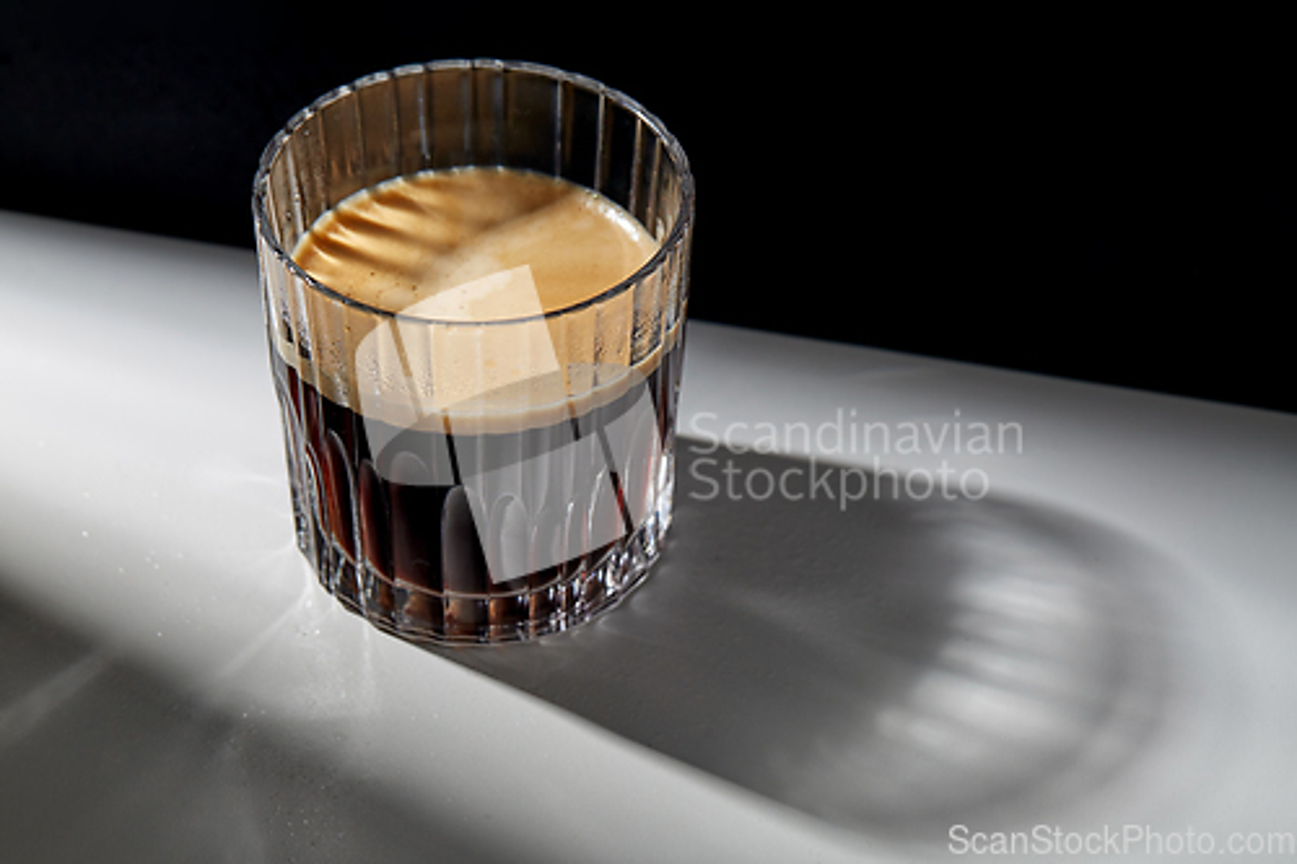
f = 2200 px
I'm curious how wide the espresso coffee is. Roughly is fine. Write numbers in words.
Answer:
eight centimetres
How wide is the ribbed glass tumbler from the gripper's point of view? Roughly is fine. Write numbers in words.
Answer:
eight centimetres
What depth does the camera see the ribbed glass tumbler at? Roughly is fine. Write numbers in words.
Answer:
forty centimetres
